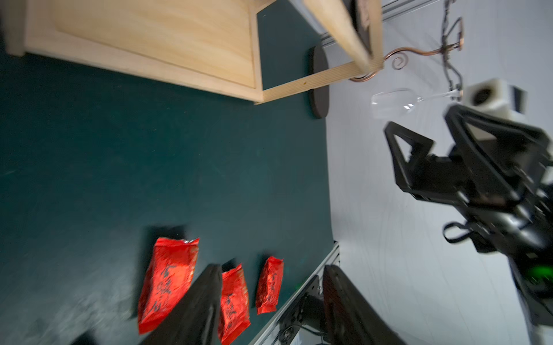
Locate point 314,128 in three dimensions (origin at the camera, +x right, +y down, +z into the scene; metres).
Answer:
(0.127, -0.109, 0.601)

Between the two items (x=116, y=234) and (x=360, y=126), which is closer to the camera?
(x=116, y=234)

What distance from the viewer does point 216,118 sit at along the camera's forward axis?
12.35 inches

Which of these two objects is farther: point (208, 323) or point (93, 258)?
point (93, 258)

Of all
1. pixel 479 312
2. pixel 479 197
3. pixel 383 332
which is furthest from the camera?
pixel 479 312

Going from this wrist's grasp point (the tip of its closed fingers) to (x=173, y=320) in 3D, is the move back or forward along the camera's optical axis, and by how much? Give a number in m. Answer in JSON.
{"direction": "back", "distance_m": 0.039}

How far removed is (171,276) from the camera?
22.7cm

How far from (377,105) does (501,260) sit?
1.630 feet

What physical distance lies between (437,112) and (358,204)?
0.35 m

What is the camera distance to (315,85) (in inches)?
12.15

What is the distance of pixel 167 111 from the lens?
252 millimetres

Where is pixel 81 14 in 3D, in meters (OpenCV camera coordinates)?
(-0.173, -0.129, 0.174)

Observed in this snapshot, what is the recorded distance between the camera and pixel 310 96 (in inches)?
22.72

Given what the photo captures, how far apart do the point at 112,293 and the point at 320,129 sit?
23.51 inches

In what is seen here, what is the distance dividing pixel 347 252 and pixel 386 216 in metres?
0.20

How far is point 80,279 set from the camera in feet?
0.60

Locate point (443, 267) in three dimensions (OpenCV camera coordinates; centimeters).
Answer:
(50.3, 28.0, 57.0)

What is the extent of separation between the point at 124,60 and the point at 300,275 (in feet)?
1.76

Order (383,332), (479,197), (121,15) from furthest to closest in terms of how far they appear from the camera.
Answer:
(121,15), (479,197), (383,332)

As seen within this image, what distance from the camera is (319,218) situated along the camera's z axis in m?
0.62

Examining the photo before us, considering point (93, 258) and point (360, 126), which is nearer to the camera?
point (93, 258)

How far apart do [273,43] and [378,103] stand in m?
0.30

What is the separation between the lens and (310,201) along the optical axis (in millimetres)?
568

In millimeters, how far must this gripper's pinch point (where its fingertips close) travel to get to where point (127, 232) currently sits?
202

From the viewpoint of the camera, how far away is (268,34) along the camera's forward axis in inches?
16.89

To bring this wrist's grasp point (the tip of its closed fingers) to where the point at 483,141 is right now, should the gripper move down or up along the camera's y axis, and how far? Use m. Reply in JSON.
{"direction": "up", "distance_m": 0.069}

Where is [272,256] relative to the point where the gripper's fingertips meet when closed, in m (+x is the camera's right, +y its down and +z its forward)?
(-0.001, 0.133, 0.326)
